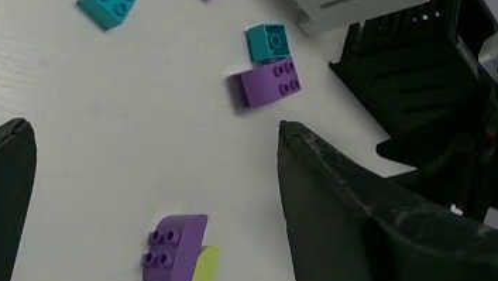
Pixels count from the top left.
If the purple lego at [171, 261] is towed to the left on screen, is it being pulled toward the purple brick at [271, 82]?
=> no
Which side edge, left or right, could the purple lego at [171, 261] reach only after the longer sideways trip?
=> right
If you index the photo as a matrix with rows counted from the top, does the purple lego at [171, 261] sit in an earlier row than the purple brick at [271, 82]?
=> no
